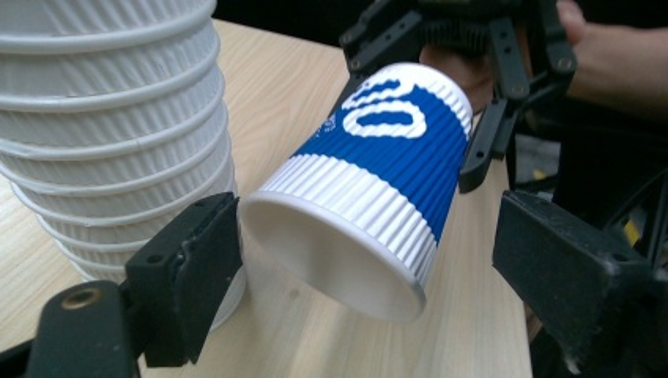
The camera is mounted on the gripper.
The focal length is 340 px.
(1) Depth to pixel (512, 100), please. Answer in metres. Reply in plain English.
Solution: Pixel (512, 100) sits about 0.147 meters away.
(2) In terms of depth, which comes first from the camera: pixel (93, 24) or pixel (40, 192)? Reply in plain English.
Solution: Pixel (93, 24) is nearer.
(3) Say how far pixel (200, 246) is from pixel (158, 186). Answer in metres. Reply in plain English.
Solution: 0.053 meters or so.
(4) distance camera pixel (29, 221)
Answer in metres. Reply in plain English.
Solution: It's 0.236 meters away.
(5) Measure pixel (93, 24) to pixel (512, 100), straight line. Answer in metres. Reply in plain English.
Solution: That's roughly 0.149 meters.
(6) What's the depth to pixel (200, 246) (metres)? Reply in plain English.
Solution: The camera is 0.075 meters from pixel (200, 246).
